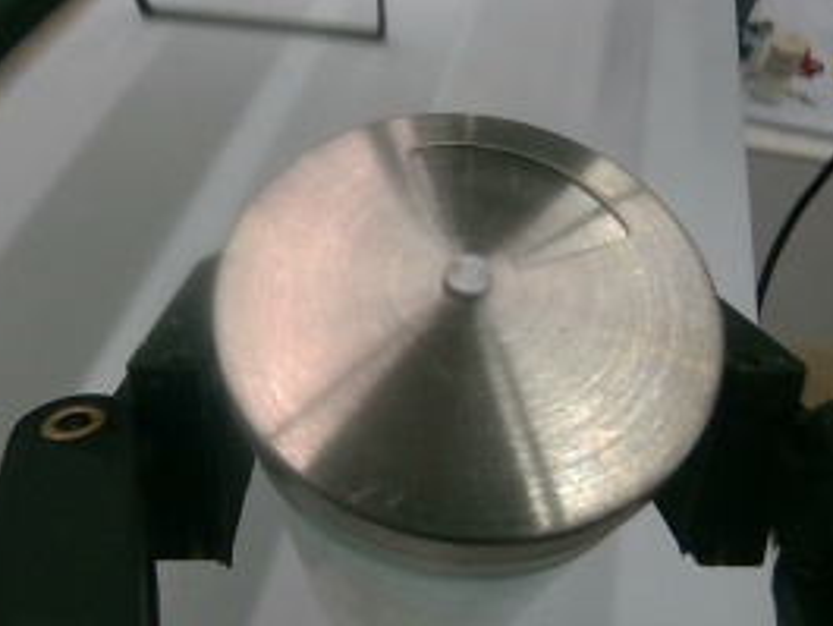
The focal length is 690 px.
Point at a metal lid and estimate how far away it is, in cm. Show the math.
Pixel: (469, 319)
Endpoints: (241, 227), (688, 451)
Apparent size = √((688 - 241)² + (451 - 227)²) = 500 px
Actual size ≈ 5.4 cm
Distance from the camera = focal length × actual size / apparent size = 690 × 5.4 / 500 = 7.5 cm
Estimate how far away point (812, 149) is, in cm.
121.7
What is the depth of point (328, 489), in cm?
6.3
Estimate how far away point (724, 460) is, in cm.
7.6
